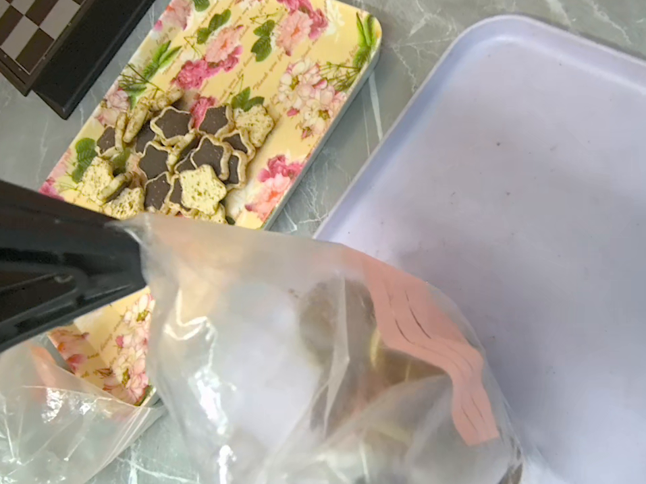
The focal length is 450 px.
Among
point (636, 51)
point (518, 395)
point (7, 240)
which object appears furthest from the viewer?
point (636, 51)

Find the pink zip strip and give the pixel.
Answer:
(436,359)

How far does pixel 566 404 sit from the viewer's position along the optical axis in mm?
197

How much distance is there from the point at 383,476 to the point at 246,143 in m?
0.268

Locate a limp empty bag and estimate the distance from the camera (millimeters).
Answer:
(40, 443), 270 millimeters

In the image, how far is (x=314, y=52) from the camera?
33.8cm

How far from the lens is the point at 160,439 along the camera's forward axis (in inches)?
11.78

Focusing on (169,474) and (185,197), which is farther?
(185,197)

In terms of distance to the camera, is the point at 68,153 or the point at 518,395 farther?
the point at 68,153

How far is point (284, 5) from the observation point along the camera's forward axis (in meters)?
0.366

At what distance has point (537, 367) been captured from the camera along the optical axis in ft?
0.681

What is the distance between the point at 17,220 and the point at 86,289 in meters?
0.023

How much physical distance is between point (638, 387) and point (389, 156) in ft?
0.579

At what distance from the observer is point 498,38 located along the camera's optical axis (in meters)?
0.273

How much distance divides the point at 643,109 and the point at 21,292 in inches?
10.79

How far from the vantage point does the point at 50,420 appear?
276 mm

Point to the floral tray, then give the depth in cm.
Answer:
[306,38], 34.6 cm

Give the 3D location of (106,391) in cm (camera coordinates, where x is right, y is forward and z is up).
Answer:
(-13.8, 31.6, -9.1)

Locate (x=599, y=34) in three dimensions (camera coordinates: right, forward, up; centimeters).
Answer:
(16.3, 24.7, 11.4)

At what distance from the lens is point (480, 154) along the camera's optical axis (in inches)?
10.06
